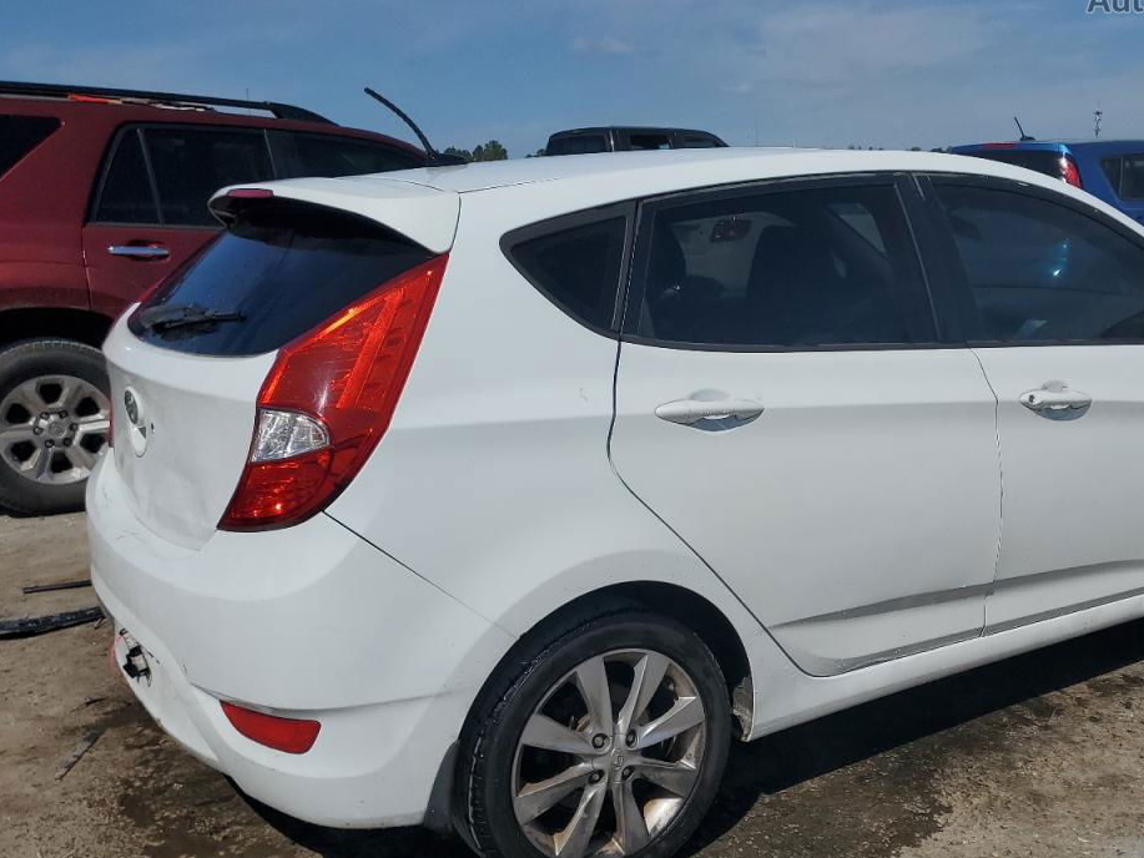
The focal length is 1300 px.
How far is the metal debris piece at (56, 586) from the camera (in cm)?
522.7
